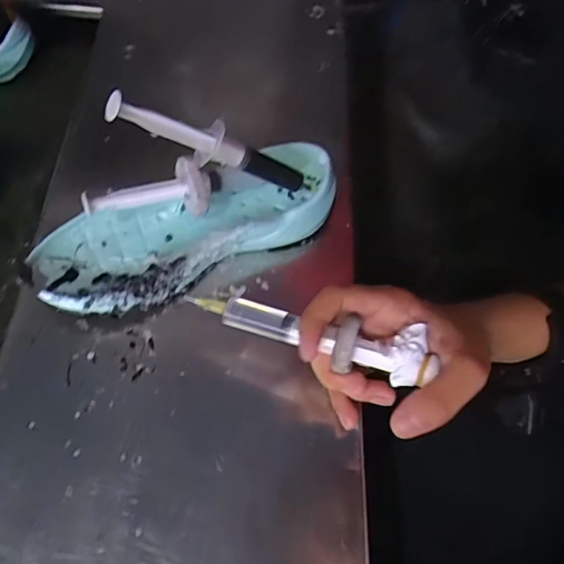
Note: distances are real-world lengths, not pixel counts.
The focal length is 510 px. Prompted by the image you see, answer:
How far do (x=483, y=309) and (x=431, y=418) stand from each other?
92 millimetres

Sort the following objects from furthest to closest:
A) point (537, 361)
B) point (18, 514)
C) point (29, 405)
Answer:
point (537, 361)
point (29, 405)
point (18, 514)

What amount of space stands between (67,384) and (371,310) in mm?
200

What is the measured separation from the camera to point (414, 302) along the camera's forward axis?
0.938 ft

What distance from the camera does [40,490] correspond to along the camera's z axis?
29.4cm

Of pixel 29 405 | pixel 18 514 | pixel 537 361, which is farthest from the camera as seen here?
pixel 537 361

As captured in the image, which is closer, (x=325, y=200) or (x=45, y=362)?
(x=45, y=362)

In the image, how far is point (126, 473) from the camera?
303 mm

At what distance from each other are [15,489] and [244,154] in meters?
0.242

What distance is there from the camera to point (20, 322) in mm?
349

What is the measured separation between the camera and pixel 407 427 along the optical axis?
0.267m

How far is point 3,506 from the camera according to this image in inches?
11.37

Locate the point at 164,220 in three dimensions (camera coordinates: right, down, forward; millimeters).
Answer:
(-86, -45, 371)

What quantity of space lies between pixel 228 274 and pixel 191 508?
0.159m

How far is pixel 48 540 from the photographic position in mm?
284

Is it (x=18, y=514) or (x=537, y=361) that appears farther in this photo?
(x=537, y=361)

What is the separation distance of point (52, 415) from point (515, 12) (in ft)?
1.387

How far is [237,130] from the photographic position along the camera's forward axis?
107.6 centimetres

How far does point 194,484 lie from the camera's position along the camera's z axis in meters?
0.309

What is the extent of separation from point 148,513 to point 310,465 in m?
0.100

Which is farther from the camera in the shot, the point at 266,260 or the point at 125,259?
the point at 266,260

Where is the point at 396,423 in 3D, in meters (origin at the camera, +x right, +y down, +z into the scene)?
(0.060, 0.074, 0.268)

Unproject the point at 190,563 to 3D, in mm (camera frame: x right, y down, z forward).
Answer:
(-51, 158, 285)
